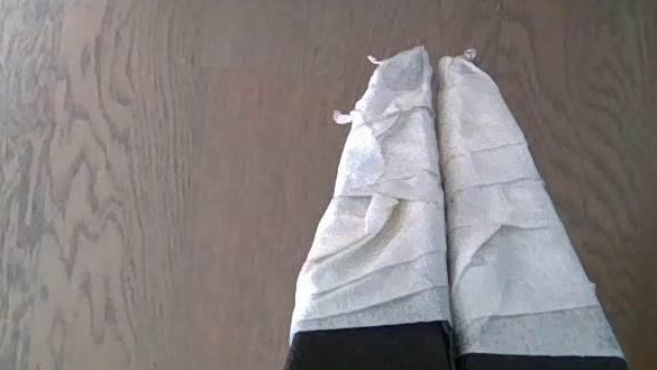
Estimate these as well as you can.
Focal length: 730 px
> Find the depth of the point at (78, 294).
Depth: 0.702m.
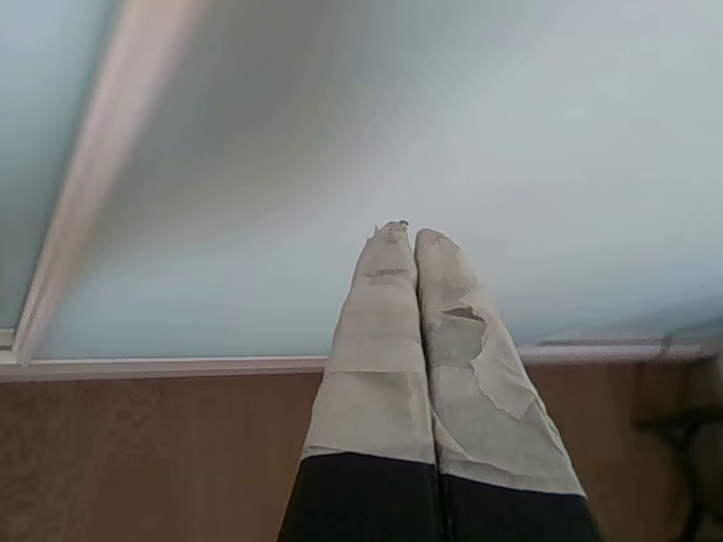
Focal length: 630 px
> Find the depth of the point at (247, 455).
Depth: 1.030m.
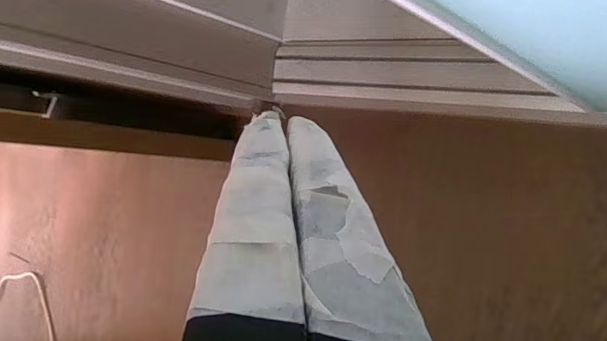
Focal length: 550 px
> Find the depth of the door track at (391, 75).
Depth: 0.895m.
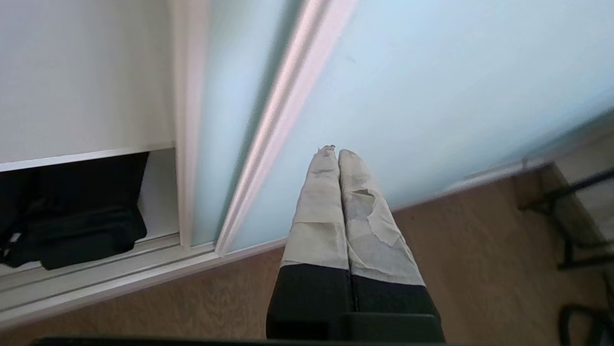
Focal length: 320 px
> Find the depth of the point at (44, 159).
Depth: 0.390m.
